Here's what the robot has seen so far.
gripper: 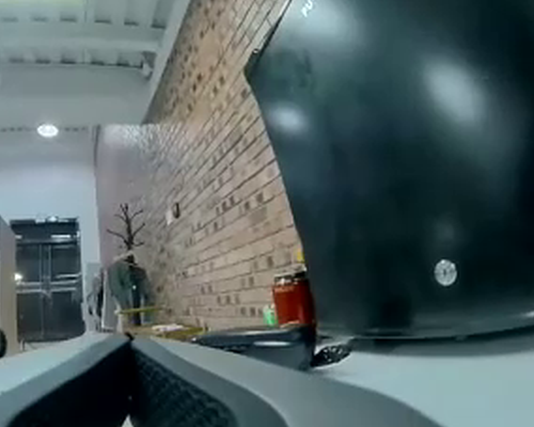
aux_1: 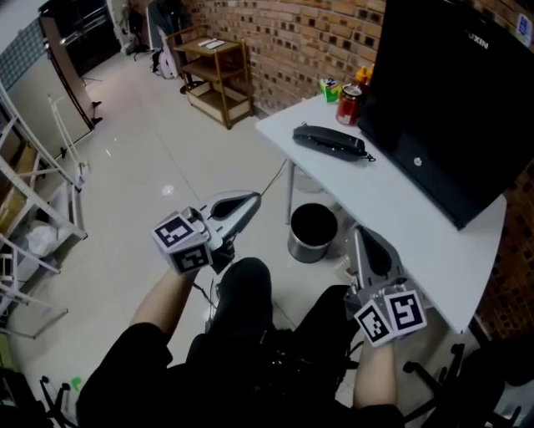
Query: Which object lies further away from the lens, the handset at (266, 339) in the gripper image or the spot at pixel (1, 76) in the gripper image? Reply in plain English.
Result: Comparing the spot at pixel (1, 76) in the gripper image and the handset at (266, 339) in the gripper image, the more distant object is the spot at pixel (1, 76) in the gripper image.
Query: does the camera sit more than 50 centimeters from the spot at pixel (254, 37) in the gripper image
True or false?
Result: true
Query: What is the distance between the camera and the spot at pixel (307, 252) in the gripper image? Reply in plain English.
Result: The spot at pixel (307, 252) in the gripper image appears at a camera distance of 42 centimeters.
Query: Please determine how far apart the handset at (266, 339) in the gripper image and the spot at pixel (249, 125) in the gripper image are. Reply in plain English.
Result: Measured in 3D, the distance from the handset at (266, 339) in the gripper image to the spot at pixel (249, 125) in the gripper image is 98 centimeters.
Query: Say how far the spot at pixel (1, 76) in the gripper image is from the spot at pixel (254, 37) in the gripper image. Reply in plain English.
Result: In the real scene, the spot at pixel (1, 76) in the gripper image and the spot at pixel (254, 37) in the gripper image are separated by 202 centimeters, point to point.
